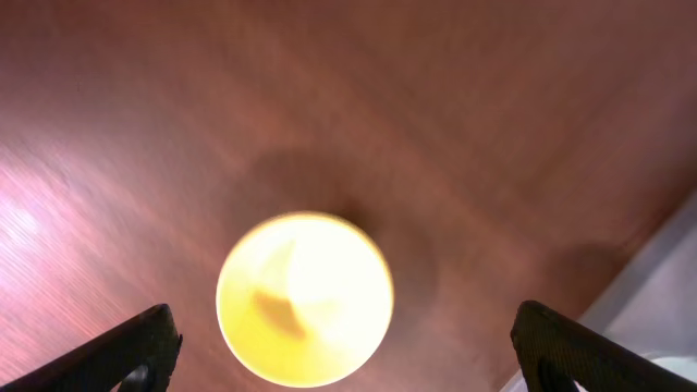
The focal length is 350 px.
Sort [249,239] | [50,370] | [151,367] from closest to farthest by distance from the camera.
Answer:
1. [50,370]
2. [151,367]
3. [249,239]

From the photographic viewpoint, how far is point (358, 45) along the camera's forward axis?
0.943 ft

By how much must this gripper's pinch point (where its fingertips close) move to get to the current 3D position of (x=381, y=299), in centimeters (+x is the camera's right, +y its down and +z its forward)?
(2.4, 4.1, 16.2)

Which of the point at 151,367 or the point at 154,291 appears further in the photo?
the point at 154,291

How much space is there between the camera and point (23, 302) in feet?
0.923

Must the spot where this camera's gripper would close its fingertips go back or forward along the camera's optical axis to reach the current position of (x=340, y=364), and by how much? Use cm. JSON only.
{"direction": "forward", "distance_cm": 16.7}

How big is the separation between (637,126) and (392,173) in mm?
217

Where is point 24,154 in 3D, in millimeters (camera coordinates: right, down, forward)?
(-258, -34, 278)

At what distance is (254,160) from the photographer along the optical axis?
0.287m

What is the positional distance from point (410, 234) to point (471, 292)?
2.85 inches

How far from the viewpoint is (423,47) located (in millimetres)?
290

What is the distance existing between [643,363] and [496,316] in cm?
25.9

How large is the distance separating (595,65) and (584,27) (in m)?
0.033

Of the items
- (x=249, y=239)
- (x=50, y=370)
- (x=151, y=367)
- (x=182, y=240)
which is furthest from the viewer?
(x=182, y=240)

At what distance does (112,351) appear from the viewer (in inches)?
2.76

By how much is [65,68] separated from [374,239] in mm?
281

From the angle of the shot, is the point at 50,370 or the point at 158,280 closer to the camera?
the point at 50,370

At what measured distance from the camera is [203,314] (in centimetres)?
28.8

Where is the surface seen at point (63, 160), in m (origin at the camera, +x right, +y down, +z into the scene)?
(-0.228, -0.029, 0.279)

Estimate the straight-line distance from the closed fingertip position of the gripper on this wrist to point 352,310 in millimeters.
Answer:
197

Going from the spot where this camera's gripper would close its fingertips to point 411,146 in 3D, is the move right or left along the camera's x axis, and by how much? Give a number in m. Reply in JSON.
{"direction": "right", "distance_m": 0.052}

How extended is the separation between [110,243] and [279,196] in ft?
0.463

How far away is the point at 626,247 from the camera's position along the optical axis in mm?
304

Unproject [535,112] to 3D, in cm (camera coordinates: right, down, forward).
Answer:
(15.6, -7.1, 29.6)

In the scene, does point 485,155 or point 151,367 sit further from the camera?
point 485,155

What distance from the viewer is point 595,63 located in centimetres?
29.7

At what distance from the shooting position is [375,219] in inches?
11.52
